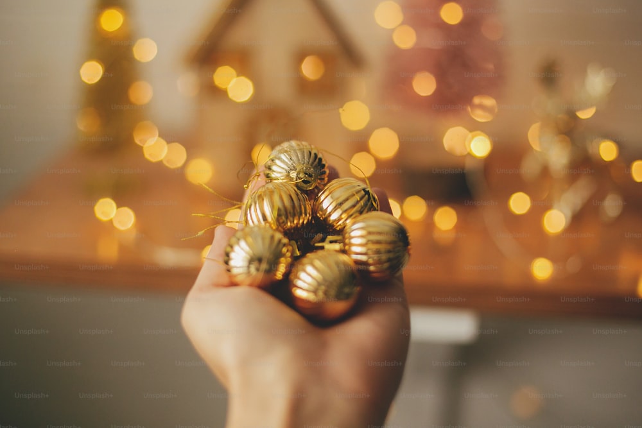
Operator: What width must the gripper clear to close on the gold bauble at (x=323, y=285), in centimeters? A rough figure will do. Spell it out.
Robot: three centimetres
